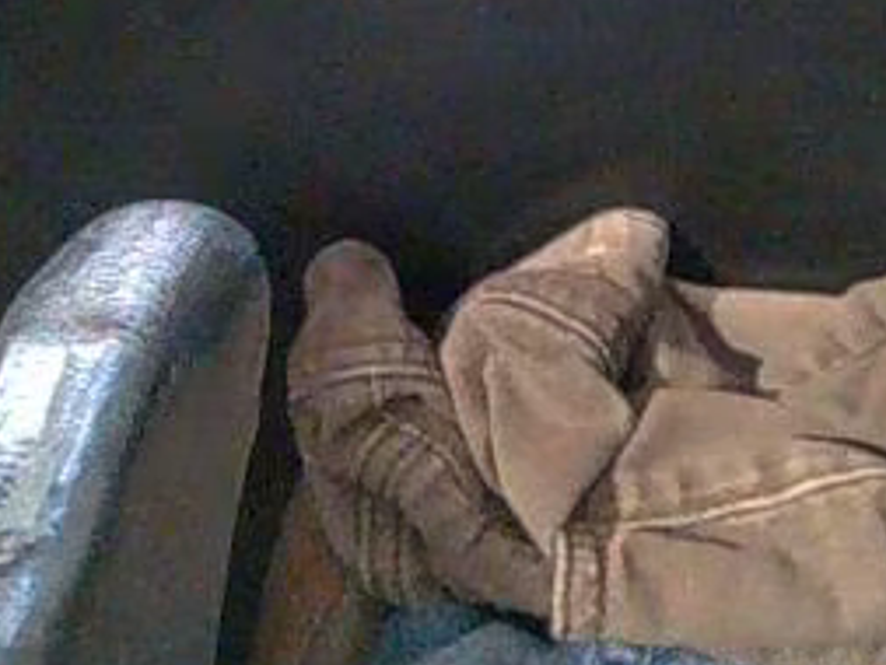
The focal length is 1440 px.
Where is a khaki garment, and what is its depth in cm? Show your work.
Position in the image: (796, 491)
Endpoints: (722, 657), (874, 280)
Span in the image = √((874 - 722)² + (657 - 280)²) = 406 px
Real span ≈ 8.1 cm
Depth = focal length × real span / span in the image = 1440 × 8.1 / 406 = 28.7 cm
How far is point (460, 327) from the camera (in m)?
0.30
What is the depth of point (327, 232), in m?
0.32
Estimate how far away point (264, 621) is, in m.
0.32
